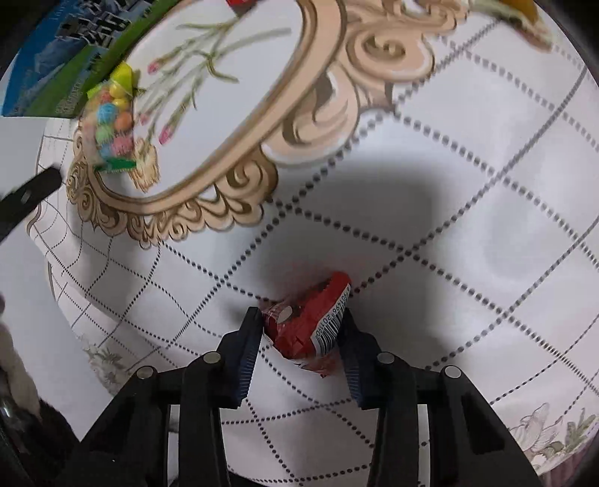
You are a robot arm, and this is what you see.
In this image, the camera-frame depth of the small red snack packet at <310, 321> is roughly 9.5cm.
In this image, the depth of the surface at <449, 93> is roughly 6.9cm.
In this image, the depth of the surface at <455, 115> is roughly 7.2cm.
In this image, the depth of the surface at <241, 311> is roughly 14.6cm.
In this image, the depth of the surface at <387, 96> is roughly 8.2cm.
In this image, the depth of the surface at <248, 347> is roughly 8.9cm.
